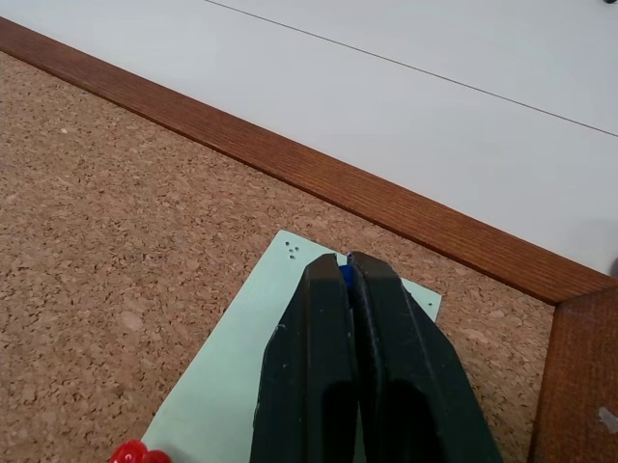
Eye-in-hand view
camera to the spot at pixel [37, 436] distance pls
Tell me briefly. About 3.1 in from the camera.
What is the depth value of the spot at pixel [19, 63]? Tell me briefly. 6.3 in from the camera.
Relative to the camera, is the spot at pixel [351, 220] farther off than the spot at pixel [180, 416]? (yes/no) yes
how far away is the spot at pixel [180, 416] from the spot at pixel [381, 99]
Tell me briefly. About 6.4 in.
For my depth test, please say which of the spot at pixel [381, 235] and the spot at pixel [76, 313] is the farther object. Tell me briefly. The spot at pixel [381, 235], I'd say.
